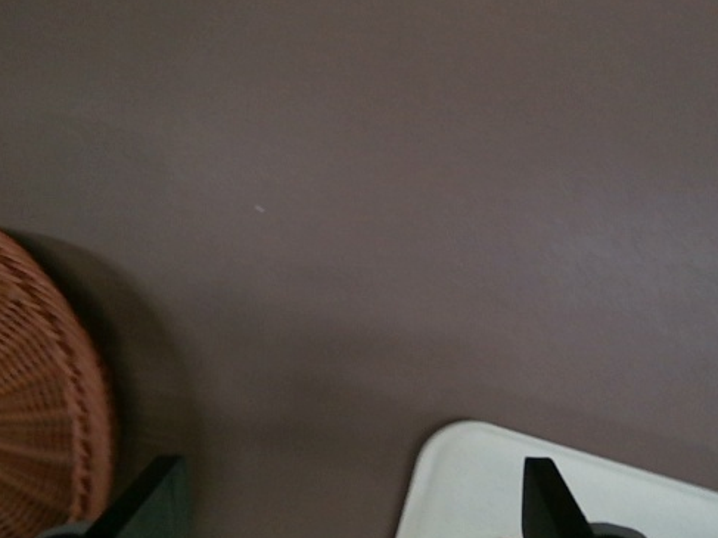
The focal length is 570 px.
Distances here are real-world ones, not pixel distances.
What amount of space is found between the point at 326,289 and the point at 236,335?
0.065m

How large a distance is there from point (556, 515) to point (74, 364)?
0.938ft

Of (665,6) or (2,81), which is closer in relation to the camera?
(665,6)

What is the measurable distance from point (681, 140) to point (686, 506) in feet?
0.682

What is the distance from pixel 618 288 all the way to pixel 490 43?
6.46 inches

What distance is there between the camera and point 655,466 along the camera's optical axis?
0.311 m

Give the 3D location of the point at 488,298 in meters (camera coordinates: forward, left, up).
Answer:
(0.334, -0.077, -0.018)

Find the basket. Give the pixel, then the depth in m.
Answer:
(9, 392), 0.376 m

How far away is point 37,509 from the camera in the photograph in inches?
14.49

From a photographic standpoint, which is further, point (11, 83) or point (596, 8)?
point (11, 83)

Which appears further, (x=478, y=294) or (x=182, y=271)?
(x=182, y=271)

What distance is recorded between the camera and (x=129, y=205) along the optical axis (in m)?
0.382

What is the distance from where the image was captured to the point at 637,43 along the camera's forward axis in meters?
0.323

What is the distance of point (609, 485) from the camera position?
313 mm

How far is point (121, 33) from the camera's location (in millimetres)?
389

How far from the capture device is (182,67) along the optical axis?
0.380m

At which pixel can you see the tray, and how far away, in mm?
[662,512], 307 mm

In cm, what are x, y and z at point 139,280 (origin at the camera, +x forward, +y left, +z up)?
(37.9, 14.0, -0.8)

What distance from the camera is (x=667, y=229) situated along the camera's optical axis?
0.316 metres
